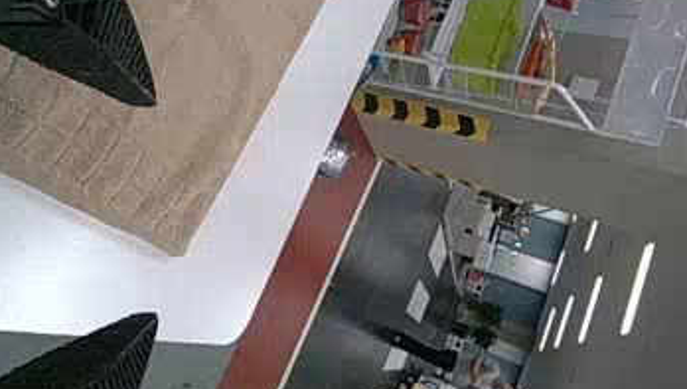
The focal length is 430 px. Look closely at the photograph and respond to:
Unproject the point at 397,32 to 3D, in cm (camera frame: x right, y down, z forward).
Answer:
(23.0, -69.5, 187.3)

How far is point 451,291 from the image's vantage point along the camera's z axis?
10495mm

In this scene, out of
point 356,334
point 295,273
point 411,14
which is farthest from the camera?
point 356,334

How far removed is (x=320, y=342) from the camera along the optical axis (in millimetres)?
3435

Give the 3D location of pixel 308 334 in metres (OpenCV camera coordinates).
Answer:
(-0.260, 1.042, 3.141)

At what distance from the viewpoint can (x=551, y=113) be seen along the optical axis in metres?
2.214

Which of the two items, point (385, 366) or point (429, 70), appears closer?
point (429, 70)

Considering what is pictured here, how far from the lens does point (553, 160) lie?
7.448ft

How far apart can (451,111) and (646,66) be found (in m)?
0.883

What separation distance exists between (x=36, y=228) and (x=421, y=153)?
2696 millimetres

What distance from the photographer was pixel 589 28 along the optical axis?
2.319 metres

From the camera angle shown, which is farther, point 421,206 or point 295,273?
point 421,206

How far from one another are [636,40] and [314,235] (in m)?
1.876

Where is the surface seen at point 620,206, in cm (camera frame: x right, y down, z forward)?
(152.6, 6.7, 241.7)

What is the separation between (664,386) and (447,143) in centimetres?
341.1

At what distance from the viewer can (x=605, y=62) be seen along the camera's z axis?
225.4cm

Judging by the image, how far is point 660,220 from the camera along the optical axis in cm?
237.8

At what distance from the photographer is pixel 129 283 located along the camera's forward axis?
387 millimetres

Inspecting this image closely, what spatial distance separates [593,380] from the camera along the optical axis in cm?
612.0

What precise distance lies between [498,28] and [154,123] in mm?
1623

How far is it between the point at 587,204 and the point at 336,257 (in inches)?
65.48

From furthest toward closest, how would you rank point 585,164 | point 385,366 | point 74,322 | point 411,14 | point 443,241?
point 443,241 > point 385,366 > point 585,164 > point 411,14 > point 74,322

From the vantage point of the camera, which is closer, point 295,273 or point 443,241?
point 295,273
